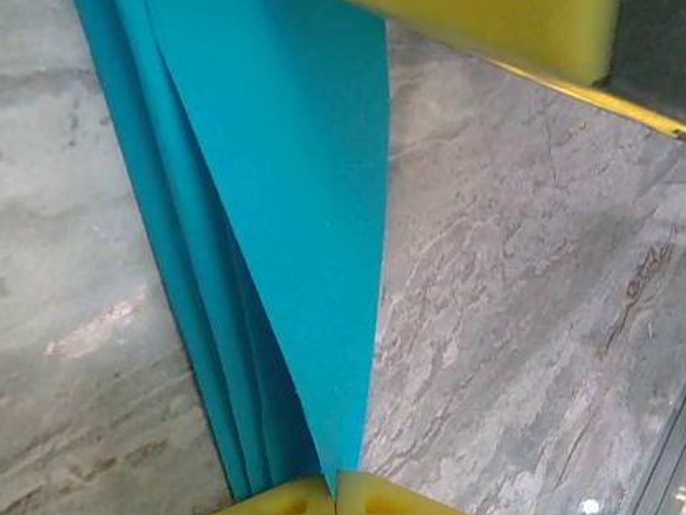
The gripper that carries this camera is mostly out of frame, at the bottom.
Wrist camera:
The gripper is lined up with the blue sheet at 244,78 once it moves 10 millimeters to the left and 59 millimeters up.
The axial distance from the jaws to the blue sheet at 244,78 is 8 millimeters.
